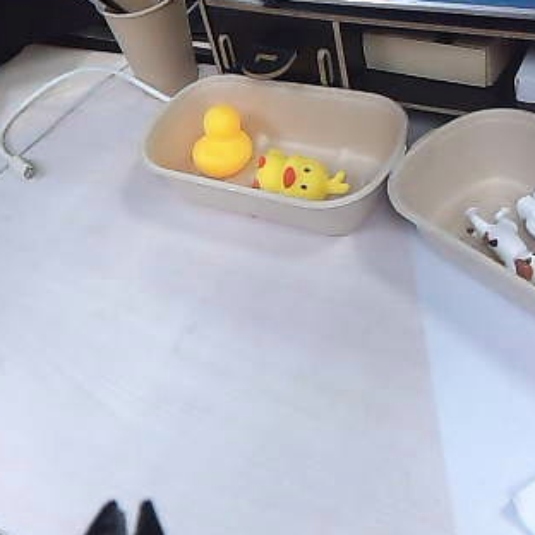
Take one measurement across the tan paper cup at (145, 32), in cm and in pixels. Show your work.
Real size ≈ 5.9 cm
Edge pixels: (115, 37), (187, 26)
Size in the image = sqrt((187 - 115)^2 + (37 - 26)^2) = 73 px
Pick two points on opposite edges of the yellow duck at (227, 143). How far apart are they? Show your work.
Real size ≈ 3.7 cm
Edge pixels: (204, 135), (250, 152)
Size in the image = sqrt((250 - 204)^2 + (152 - 135)^2) = 49 px
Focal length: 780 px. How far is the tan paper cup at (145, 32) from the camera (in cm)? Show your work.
Depth = focal length * real size / size in the image = 780 * 5.9 / 73 = 63.0 cm
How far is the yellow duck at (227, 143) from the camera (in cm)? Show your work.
Depth = focal length * real size / size in the image = 780 * 3.7 / 49 = 58.9 cm
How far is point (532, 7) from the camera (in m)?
0.452
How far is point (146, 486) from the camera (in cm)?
42.9
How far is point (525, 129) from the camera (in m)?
0.493
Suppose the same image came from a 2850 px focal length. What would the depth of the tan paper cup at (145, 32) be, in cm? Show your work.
Depth = focal length * real size / size in the image = 2850 * 5.9 / 73 = 230.3 cm
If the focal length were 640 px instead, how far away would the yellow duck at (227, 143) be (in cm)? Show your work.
Depth = focal length * real size / size in the image = 640 * 3.7 / 49 = 48.3 cm
